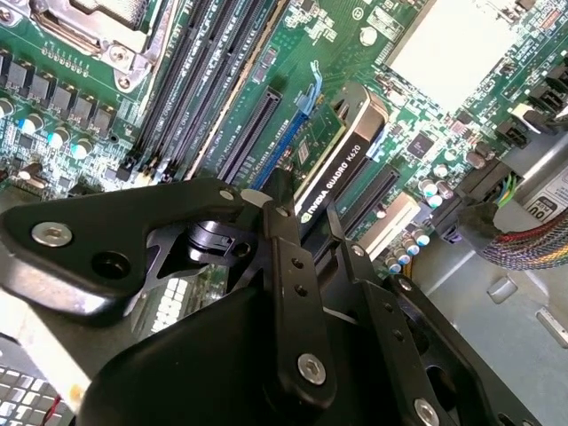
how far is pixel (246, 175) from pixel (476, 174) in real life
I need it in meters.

0.132 m

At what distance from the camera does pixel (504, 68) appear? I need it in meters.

0.179 m

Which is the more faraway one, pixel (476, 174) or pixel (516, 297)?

pixel (476, 174)

